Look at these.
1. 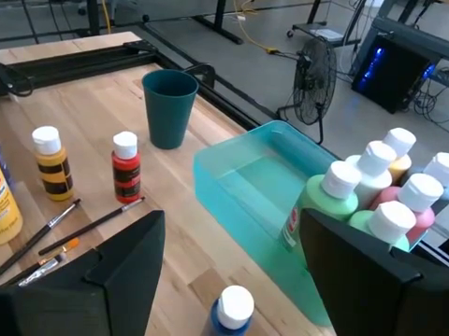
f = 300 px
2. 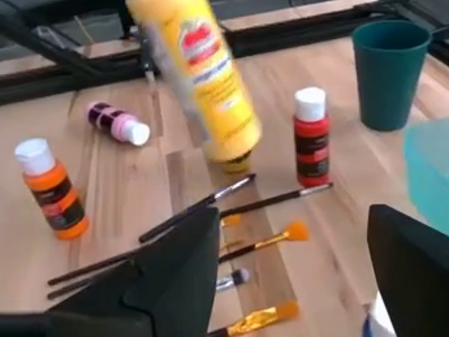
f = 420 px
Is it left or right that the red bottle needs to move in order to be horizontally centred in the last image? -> left
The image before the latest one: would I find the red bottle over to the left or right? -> left
